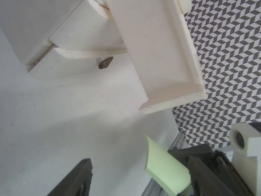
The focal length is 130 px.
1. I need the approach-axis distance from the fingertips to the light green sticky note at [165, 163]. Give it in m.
0.044 m forward.
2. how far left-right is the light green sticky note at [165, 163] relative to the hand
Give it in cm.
It comes to 3.9 cm to the right.
